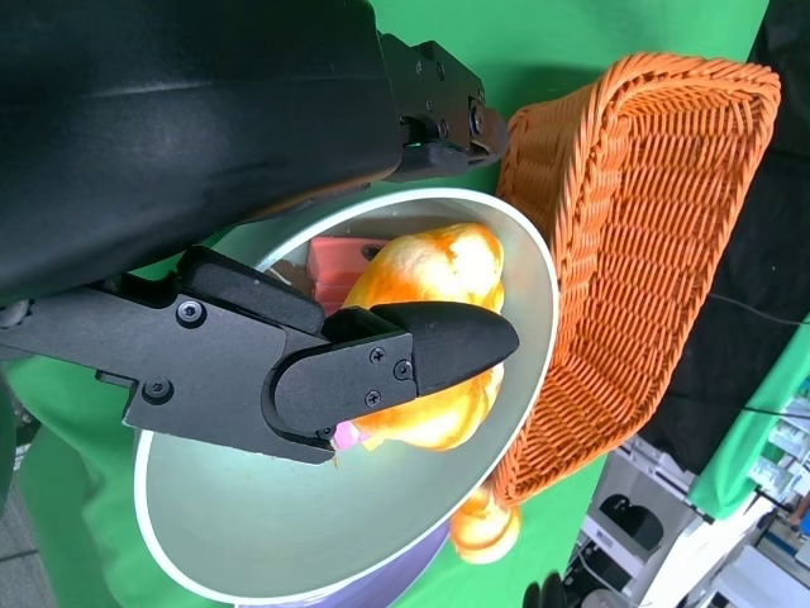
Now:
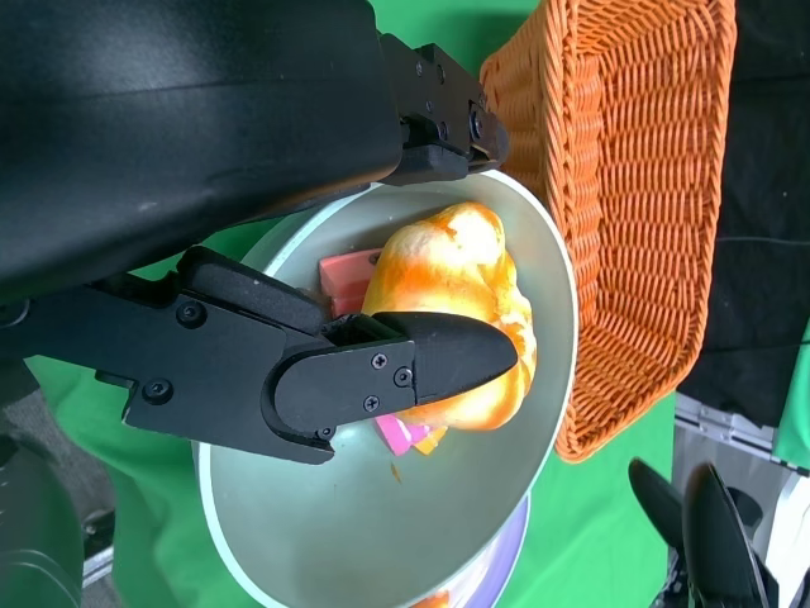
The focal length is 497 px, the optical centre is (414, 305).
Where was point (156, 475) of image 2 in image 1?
[100, 449]
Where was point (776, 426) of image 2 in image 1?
[698, 473]
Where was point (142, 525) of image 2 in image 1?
[77, 487]
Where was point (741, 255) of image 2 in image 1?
[715, 312]
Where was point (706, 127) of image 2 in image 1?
[717, 217]
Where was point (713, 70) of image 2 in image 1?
[738, 165]
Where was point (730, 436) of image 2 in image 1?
[655, 471]
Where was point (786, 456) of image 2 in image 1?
[698, 502]
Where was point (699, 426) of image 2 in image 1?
[630, 454]
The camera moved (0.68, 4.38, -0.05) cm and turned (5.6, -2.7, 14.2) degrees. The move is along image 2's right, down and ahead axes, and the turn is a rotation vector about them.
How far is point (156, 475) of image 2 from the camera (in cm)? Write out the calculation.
Same point in image 1: (100, 449)
Lens distortion: small
With the camera's turn undone = (100, 449) rotated by (-5.6, 2.7, -14.2) degrees = (171, 570)
Disparity in y = 570 - 475 = 95 px
Pixels from centre = 570 - 305 = 265 px
Depth = (focal length · move down - pixels from centre · move ahead) / disparity = (497 · 4.38 - 265 · (-0.05)) / 95 = (2176.86 - (-13.25)) / 95 = 2190.11 / 95 = 23.1 cm
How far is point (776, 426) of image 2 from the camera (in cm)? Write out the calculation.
Same point in image 1: (698, 473)
Lens distortion: small
With the camera's turn undone = (698, 473) rotated by (-5.6, 2.7, -14.2) degrees = (781, 451)
Disparity in y = 451 - 426 = 25 px
Pixels from centre = 451 - 305 = 146 px
Depth = (focal length · move down - pixels from centre · move ahead) / disparity = (497 · 4.38 - 146 · (-0.05)) / 25 = (2176.86 - (-7.3)) / 25 = 2184.16 / 25 = 87.4 cm
